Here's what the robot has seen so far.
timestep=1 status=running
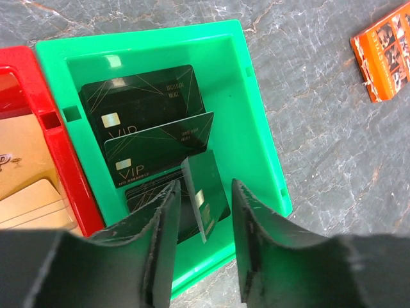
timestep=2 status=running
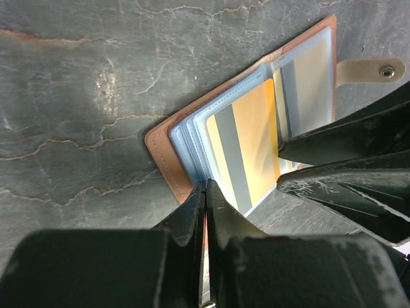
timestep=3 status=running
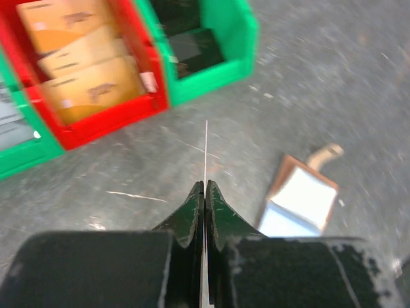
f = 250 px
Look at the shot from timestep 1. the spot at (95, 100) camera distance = 17.0 centimetres
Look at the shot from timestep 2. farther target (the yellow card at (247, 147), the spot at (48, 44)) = The yellow card at (247, 147)
